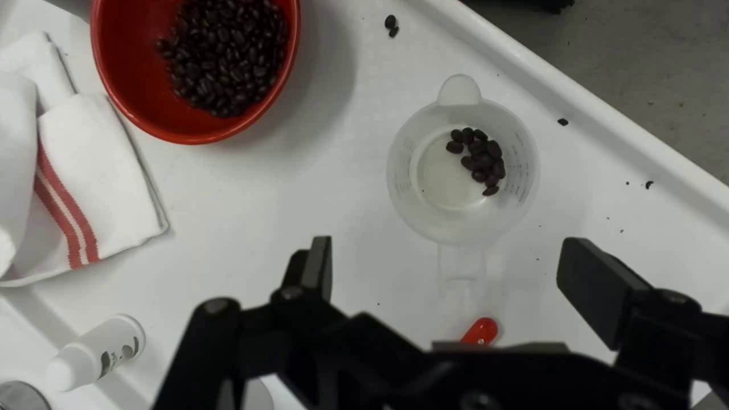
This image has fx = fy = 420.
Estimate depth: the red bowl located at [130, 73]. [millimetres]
328 millimetres
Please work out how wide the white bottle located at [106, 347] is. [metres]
0.038 metres
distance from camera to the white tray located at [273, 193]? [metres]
0.346 metres
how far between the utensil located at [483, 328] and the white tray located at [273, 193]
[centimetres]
19.6 centimetres
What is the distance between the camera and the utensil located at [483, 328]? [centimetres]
31.1 centimetres
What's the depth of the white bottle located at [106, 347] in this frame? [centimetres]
34.8 centimetres
